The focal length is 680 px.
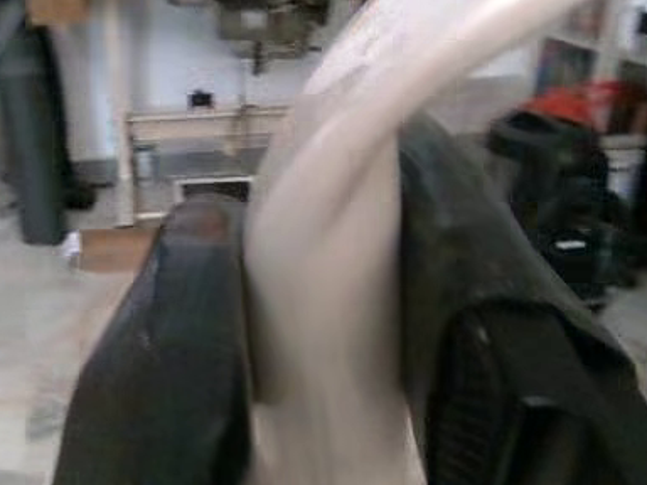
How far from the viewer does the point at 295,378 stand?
8.1cm

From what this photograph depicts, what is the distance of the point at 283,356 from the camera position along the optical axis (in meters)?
0.080

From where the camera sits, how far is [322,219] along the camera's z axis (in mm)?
69

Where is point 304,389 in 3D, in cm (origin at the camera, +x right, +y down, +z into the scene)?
(-0.2, 1.7, 8.2)

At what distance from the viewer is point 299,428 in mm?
87

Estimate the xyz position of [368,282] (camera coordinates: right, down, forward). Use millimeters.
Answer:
(5, 4, 75)

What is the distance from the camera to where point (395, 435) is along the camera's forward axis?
0.304 feet

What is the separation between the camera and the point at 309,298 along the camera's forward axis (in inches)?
2.94

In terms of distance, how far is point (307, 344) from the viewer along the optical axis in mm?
78

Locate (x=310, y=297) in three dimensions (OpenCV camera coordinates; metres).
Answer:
(-0.002, 0.006, 0.075)

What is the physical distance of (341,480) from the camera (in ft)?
0.306

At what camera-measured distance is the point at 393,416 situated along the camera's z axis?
9.0 cm
